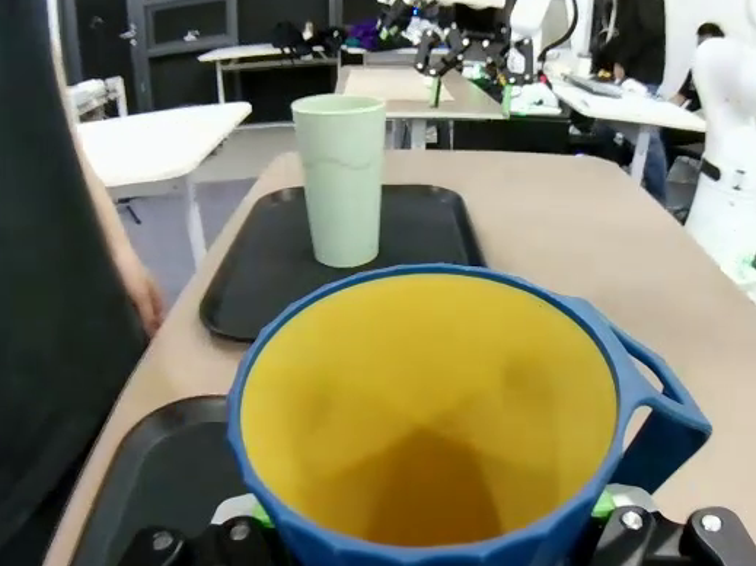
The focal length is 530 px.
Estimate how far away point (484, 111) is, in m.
1.686
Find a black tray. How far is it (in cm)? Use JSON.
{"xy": [268, 269], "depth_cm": 51.4}
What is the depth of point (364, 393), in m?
0.137
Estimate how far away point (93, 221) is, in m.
0.360
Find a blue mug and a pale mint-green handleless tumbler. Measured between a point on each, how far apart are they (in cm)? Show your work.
Blue mug: at (430, 415), depth ≈ 14.7 cm
Pale mint-green handleless tumbler: at (340, 128), depth ≈ 44.0 cm
Gap in the image plane ≈ 20.1 cm
Depth gap = 44.0 - 14.7 = 29.3 cm
Total distance = √(gap in the image plane² + depth gap²) = √(20.1² + 29.3²) = 35.5 cm
